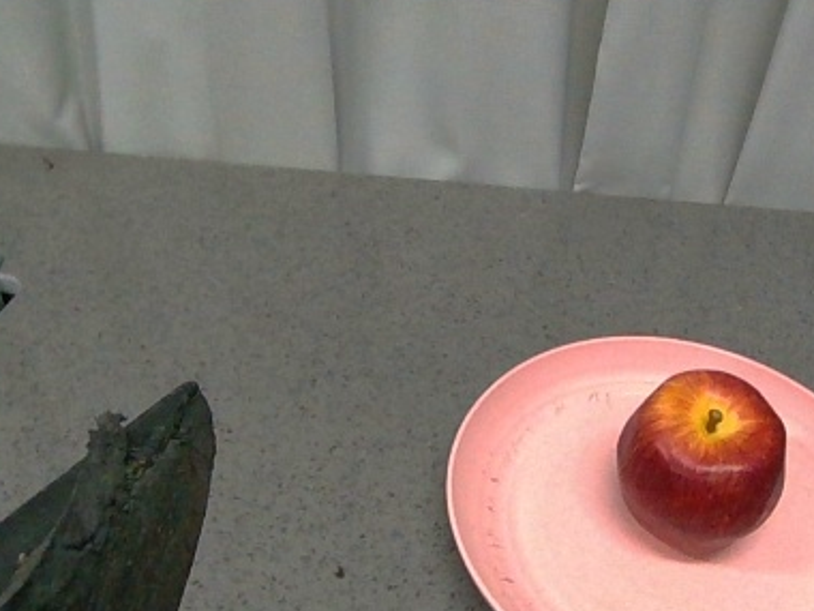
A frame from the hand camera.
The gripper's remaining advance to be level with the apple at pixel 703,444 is 21.0 cm.
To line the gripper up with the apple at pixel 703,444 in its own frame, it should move 9.1 cm to the right and 19.8 cm down.
